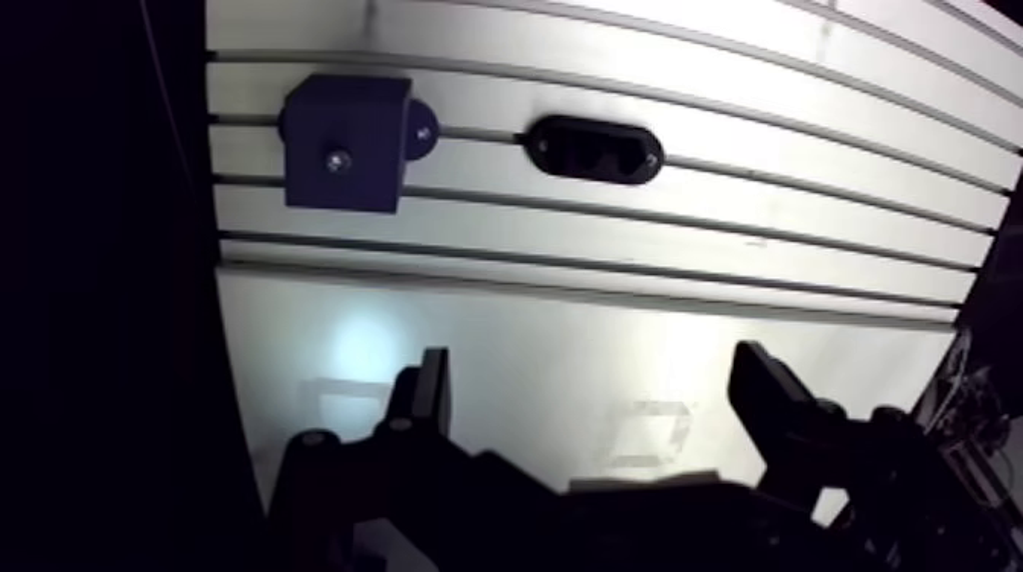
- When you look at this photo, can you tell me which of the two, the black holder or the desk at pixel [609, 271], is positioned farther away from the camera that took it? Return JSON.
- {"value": "desk"}
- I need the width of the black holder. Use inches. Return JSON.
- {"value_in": 1.8}
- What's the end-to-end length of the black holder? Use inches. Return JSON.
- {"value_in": 4.3}
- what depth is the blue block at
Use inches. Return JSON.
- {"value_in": 13.6}
